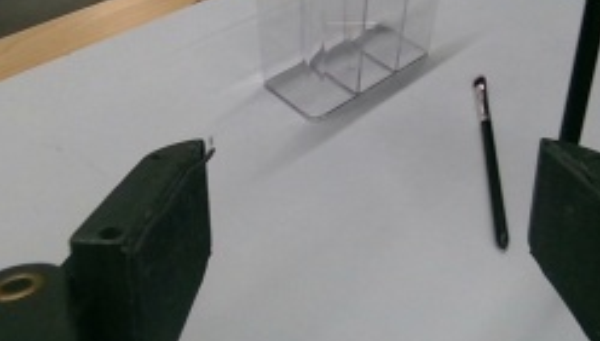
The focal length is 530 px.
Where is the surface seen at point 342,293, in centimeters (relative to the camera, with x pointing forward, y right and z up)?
(27.1, 2.2, -6.3)

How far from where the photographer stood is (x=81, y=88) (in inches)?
15.29

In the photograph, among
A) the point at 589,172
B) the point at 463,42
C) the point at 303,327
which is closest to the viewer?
the point at 589,172

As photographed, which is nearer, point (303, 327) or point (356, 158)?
point (303, 327)

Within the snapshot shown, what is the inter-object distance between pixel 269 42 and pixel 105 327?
301 mm

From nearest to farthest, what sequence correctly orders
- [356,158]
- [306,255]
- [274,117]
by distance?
[306,255] → [356,158] → [274,117]

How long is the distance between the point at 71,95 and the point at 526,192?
0.317 m

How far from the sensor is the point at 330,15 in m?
0.304

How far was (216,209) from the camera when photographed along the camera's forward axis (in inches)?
12.20

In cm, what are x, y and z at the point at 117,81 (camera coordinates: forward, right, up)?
(39.2, -13.6, 6.7)

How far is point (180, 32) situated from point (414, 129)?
21.5 centimetres

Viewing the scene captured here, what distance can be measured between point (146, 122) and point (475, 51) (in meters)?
0.259

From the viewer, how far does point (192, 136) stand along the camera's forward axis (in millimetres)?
351

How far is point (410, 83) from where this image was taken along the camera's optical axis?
388mm

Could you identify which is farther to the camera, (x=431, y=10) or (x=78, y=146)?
(x=431, y=10)

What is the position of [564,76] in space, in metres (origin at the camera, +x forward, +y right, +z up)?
(0.391, 0.203, 0.072)

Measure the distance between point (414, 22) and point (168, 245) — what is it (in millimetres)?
328

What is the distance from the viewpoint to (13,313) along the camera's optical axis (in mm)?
62

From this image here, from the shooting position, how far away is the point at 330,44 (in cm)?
32.0

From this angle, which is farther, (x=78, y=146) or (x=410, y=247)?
(x=78, y=146)

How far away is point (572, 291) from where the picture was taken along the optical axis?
0.284 ft

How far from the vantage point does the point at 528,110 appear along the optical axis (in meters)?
0.365

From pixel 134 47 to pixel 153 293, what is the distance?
1.260 feet
